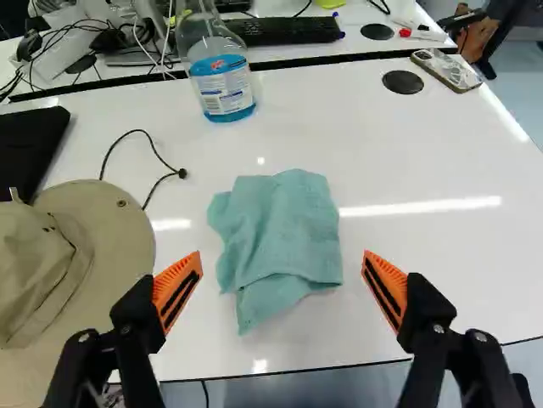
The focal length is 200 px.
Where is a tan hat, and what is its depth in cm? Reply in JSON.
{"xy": [75, 264], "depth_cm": 26.2}
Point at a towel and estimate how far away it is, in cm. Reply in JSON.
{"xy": [280, 238], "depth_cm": 25.0}
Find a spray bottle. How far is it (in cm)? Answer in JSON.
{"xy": [220, 76], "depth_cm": 34.5}
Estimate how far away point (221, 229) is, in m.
0.279
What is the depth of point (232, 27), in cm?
53.3
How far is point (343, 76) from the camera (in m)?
0.478
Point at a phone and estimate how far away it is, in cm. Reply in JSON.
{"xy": [447, 70], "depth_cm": 45.6}
